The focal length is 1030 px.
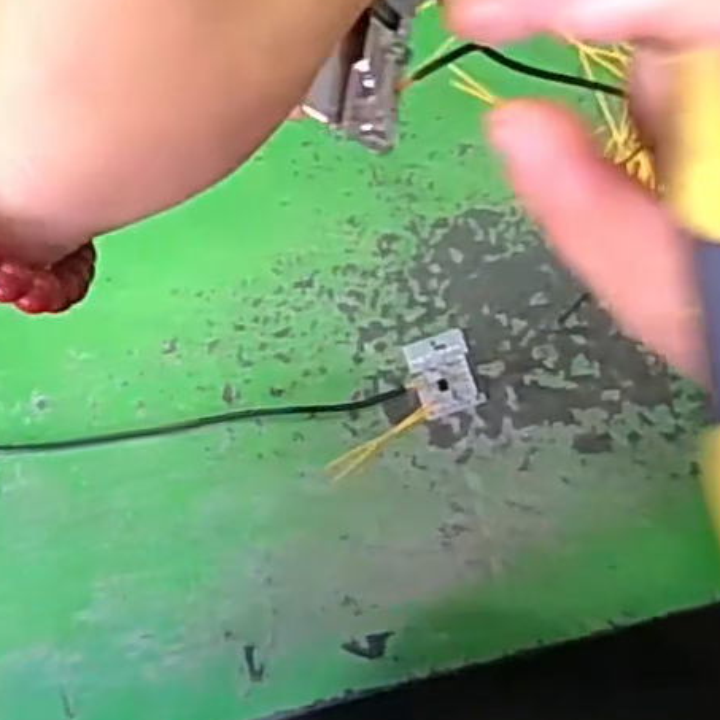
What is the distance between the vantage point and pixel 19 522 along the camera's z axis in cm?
41.9

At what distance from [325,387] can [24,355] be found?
0.123m

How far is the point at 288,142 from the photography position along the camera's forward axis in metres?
0.441

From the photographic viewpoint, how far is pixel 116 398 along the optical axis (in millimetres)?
424

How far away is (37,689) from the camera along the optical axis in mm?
407

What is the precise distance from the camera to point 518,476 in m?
0.417

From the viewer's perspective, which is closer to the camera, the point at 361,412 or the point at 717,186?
the point at 717,186

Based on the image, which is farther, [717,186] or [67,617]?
[67,617]

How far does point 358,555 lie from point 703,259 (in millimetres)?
258

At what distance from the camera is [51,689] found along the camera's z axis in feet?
1.335

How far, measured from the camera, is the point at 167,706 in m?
0.403

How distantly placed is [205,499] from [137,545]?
0.110 feet

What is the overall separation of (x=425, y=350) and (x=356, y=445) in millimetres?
48

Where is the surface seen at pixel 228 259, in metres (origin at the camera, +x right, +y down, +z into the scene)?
(-0.055, -0.042, 0.431)

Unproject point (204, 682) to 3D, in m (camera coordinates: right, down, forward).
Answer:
(-0.061, 0.127, 0.405)

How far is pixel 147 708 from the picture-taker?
404mm

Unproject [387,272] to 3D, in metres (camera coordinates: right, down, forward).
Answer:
(0.011, -0.036, 0.431)

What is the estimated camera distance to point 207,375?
42.4 centimetres

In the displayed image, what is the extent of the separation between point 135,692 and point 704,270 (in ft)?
1.009

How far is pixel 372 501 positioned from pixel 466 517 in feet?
0.125

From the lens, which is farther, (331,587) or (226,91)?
(331,587)
